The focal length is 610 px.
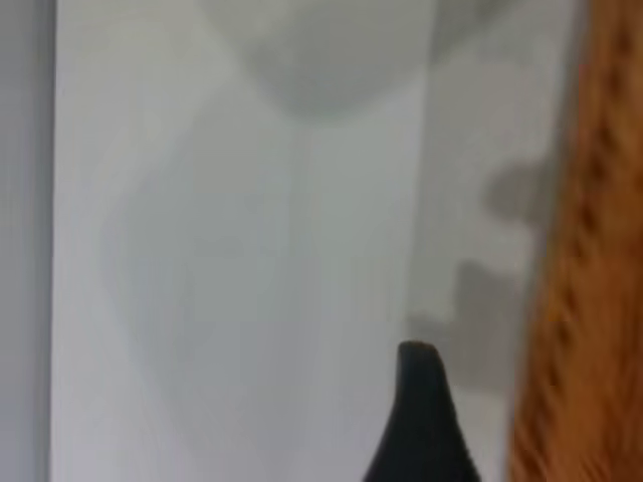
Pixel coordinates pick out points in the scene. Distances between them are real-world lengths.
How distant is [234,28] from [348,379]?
0.185 meters

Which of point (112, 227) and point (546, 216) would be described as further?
point (112, 227)

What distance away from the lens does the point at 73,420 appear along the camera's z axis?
0.377m

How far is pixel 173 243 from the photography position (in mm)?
338

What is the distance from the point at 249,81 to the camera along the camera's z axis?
311mm

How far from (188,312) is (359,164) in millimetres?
127

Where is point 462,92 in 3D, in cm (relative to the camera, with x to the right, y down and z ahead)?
(5.9, -6.8, 27.0)

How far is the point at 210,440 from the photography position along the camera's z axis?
0.338m

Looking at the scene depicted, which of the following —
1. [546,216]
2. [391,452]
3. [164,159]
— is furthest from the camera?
[164,159]

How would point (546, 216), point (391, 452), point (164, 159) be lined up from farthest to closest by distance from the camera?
point (164, 159) > point (546, 216) > point (391, 452)

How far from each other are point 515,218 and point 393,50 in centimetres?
9.4

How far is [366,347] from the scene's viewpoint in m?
0.299

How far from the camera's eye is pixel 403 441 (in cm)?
9.0

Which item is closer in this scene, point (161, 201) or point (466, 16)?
point (466, 16)

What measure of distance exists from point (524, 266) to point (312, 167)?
4.32 inches

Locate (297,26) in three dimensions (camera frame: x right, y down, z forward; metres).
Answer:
(-0.015, -0.107, 0.298)

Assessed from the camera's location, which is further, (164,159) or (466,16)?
(164,159)

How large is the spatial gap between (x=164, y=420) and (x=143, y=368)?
0.104ft

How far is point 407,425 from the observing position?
0.095 m

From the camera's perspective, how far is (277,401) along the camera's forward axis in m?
0.321

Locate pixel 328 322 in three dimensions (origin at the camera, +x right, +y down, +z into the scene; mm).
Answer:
(0, 37, 305)

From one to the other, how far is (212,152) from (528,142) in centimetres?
15.8

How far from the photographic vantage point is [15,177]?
383mm
